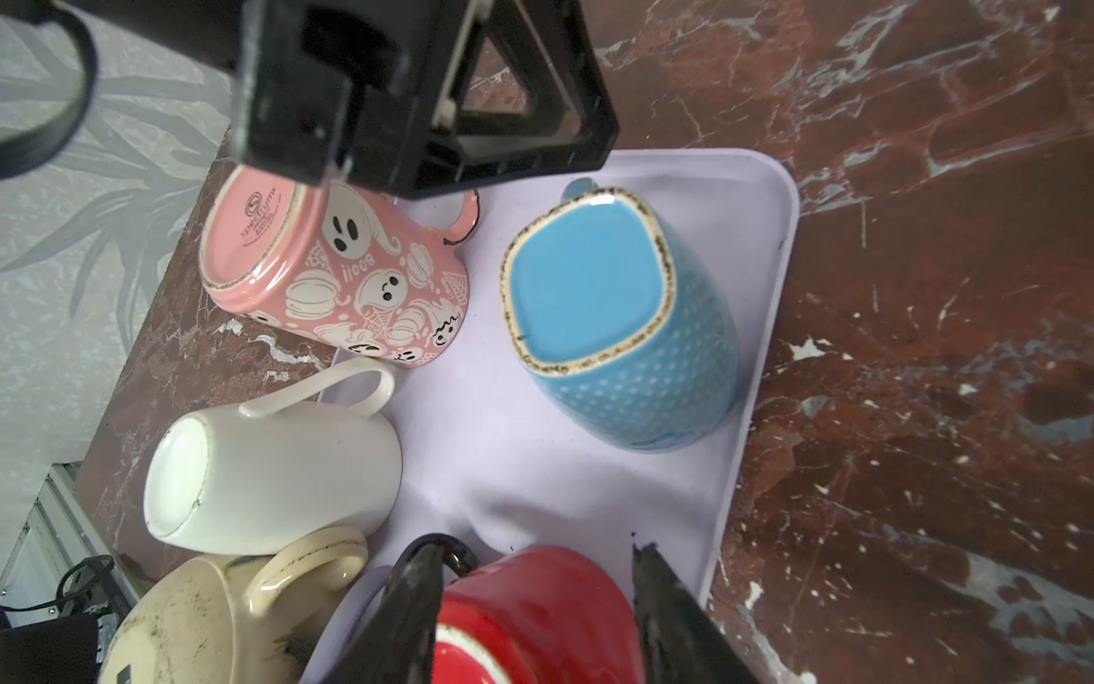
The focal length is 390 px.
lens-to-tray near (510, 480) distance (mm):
216
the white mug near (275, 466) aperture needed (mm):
71
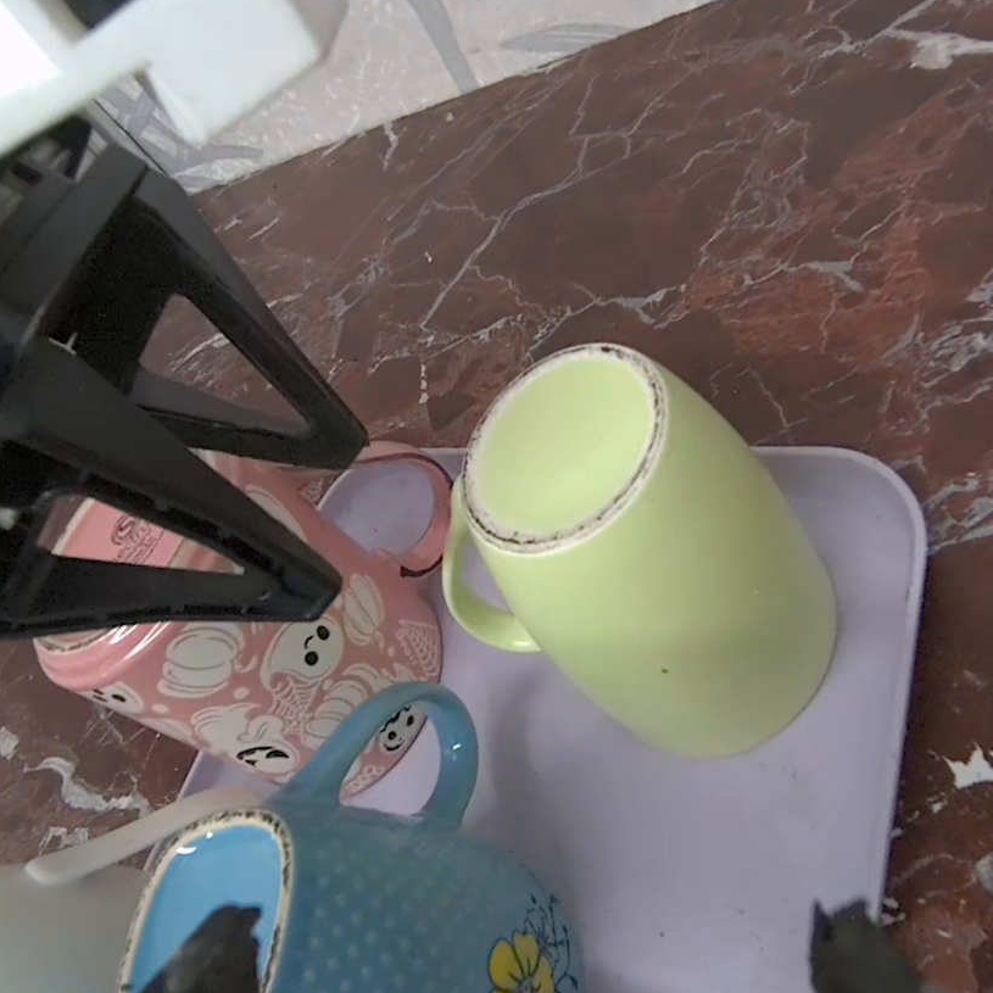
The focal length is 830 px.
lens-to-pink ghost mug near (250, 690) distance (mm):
260
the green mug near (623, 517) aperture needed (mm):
73
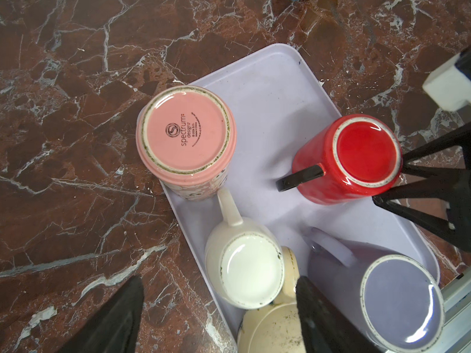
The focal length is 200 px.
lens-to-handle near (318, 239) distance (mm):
212
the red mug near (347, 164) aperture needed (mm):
78
